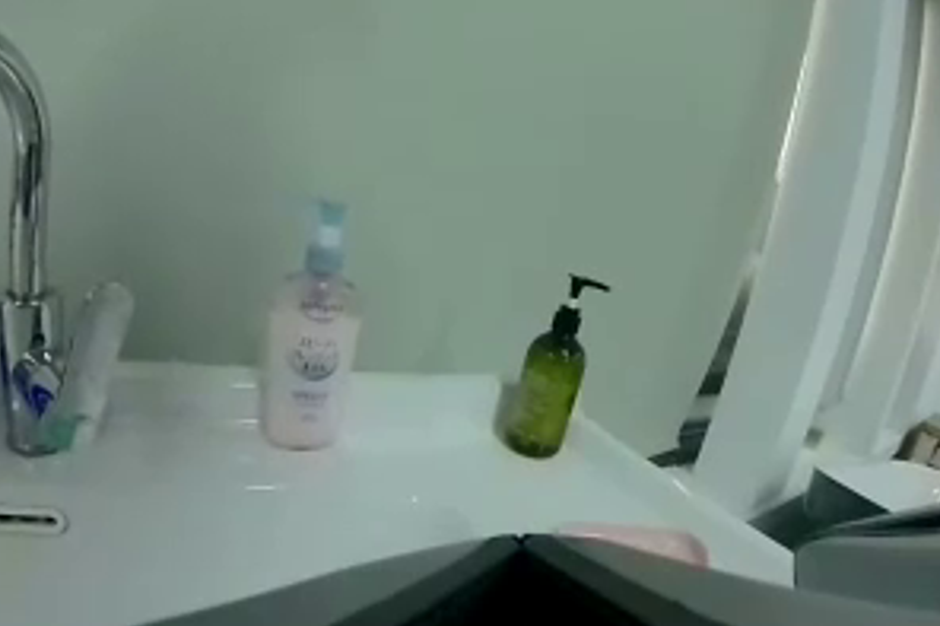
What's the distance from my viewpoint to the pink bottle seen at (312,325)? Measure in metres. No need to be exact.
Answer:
~0.33 m
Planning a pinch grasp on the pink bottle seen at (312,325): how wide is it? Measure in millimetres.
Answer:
~67 mm
